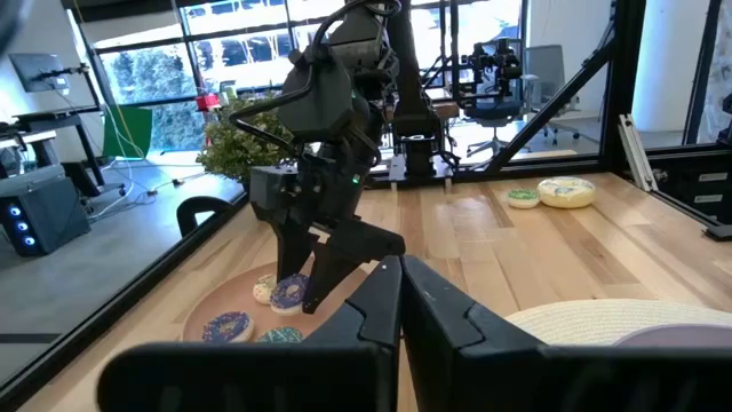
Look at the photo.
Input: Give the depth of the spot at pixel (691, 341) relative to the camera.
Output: 27.5 cm.
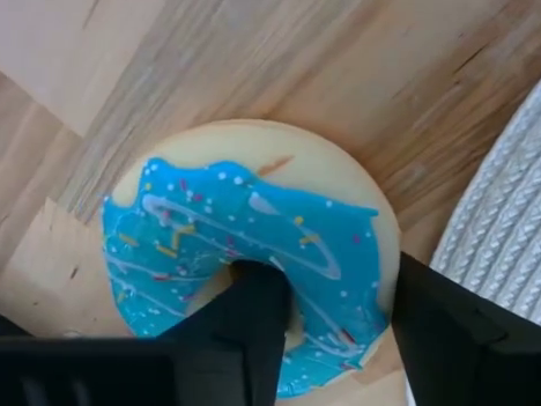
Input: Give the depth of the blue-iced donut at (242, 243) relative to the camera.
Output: 8.5 cm.
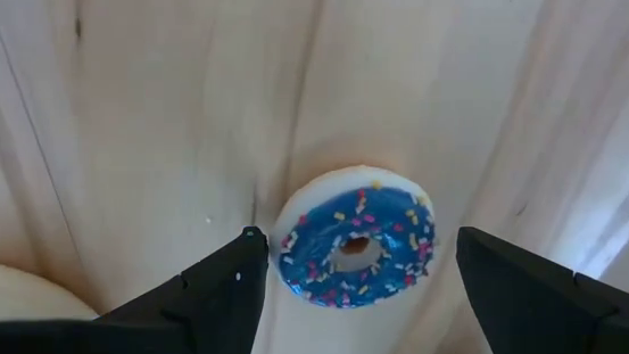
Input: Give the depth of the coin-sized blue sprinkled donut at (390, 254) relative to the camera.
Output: 10.2 cm.
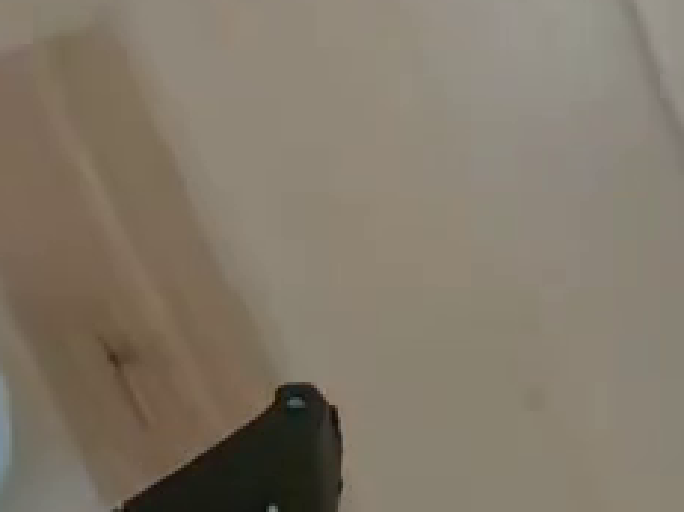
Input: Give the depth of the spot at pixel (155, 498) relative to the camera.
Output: 8.0 cm.
